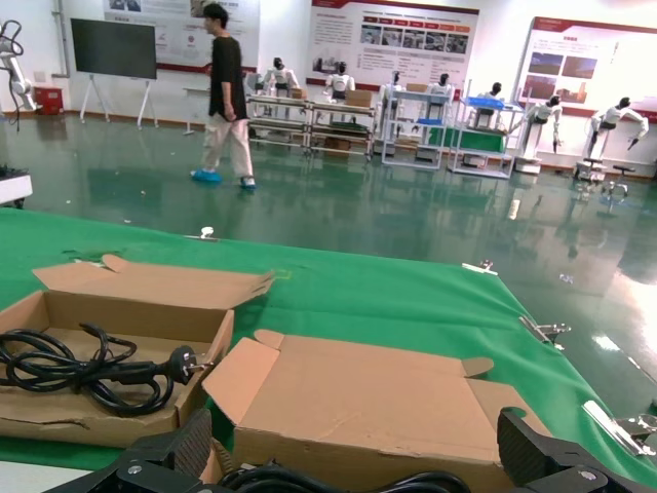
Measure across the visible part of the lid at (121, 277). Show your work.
Physical size ≈ 31.1 cm
Edge pixels: (38, 269), (264, 293)
Size in pixels = sqrt((264 - 38)^2 + (293 - 269)^2) = 227 px
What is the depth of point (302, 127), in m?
6.21
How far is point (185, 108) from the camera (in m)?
6.55
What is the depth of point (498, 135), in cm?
601.5
